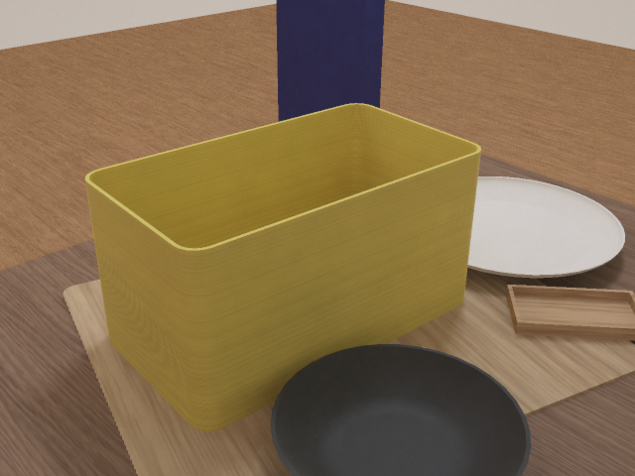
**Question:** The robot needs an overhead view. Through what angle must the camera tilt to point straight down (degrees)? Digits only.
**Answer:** 62

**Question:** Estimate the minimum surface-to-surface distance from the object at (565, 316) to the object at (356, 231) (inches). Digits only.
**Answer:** 1.6

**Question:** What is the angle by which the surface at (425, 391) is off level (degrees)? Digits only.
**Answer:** 32

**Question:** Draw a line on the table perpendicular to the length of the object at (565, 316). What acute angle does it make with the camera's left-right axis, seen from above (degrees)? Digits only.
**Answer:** 85

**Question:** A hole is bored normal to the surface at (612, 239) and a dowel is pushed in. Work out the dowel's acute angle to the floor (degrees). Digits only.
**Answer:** 60

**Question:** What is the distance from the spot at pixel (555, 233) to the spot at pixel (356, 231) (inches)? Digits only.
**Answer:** 13.4

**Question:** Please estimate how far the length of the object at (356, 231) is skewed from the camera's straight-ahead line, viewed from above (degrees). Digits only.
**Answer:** 50

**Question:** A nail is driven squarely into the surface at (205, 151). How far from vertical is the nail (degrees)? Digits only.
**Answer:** 90

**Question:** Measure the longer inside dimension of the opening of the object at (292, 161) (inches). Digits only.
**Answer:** 11.4

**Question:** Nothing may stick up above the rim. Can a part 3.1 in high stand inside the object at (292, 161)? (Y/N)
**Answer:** Y.

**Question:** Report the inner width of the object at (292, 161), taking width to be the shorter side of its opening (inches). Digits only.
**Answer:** 6.3

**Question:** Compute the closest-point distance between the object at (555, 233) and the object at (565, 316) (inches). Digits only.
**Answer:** 0.3

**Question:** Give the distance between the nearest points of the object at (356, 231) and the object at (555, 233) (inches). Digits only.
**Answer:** 0.5

